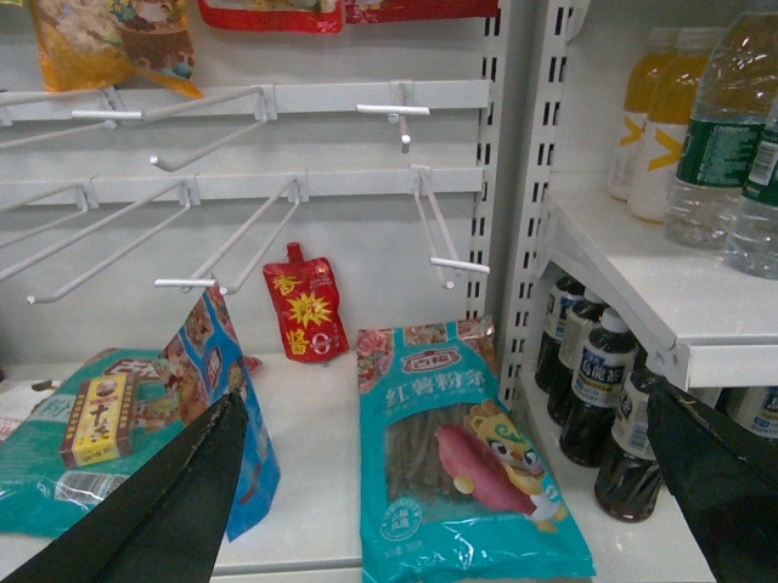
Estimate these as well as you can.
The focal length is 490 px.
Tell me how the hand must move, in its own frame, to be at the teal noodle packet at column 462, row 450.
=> Right: 5.9 centimeters / down: 31.9 centimeters / forward: 28.6 centimeters.
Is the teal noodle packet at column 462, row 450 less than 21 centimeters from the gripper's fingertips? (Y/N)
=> N.
